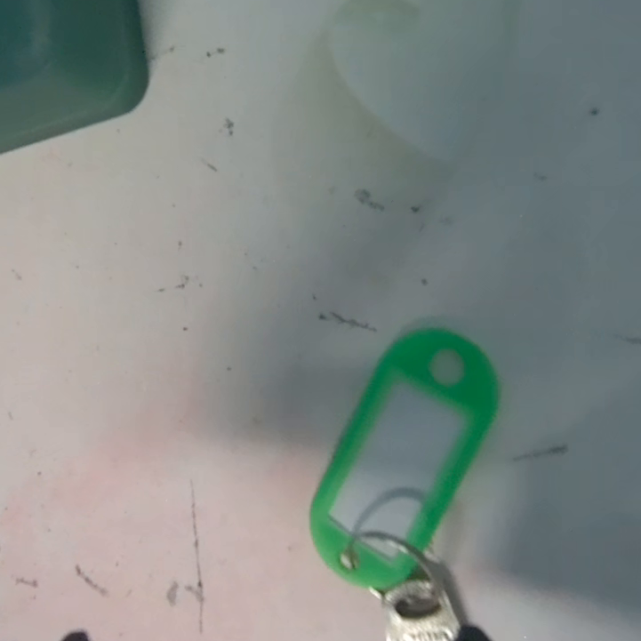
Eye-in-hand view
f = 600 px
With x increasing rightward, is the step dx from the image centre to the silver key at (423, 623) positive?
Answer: Yes
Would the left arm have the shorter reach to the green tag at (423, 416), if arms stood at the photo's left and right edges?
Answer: No
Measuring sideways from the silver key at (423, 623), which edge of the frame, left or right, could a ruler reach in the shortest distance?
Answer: Right
